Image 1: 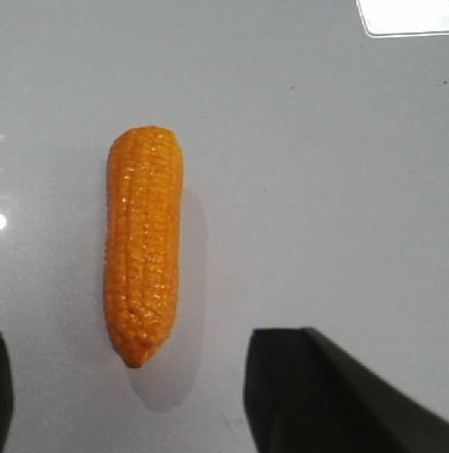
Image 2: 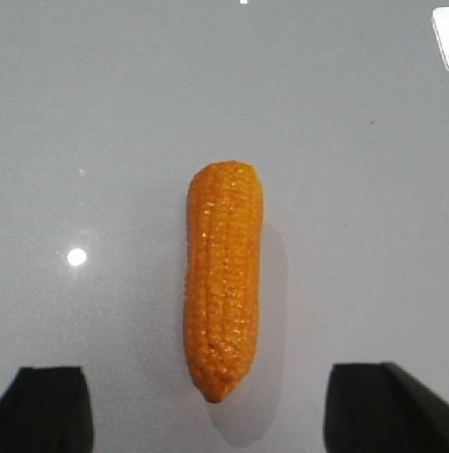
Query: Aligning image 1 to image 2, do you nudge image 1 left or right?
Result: right
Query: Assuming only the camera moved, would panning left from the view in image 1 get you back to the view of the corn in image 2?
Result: yes
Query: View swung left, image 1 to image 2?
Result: yes
